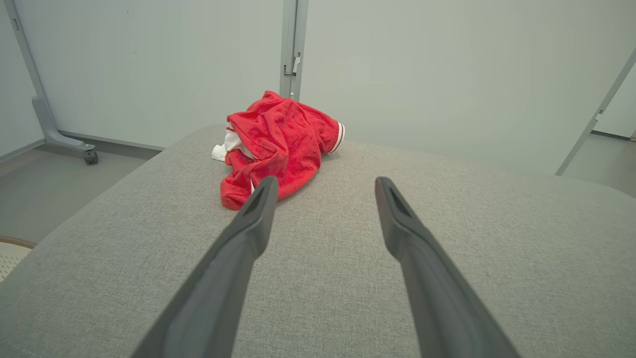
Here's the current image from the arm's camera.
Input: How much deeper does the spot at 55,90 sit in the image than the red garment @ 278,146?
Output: Around 21.3 inches
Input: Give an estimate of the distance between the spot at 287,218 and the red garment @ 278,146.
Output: Around 3.6 inches
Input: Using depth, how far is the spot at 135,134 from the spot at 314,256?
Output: Around 38.6 inches
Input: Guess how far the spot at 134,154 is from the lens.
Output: Around 40.2 inches
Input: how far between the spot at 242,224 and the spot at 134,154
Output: Around 47.4 inches
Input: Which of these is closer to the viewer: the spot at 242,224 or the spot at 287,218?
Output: The spot at 242,224
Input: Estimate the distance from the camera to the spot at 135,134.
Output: Around 36.1 inches
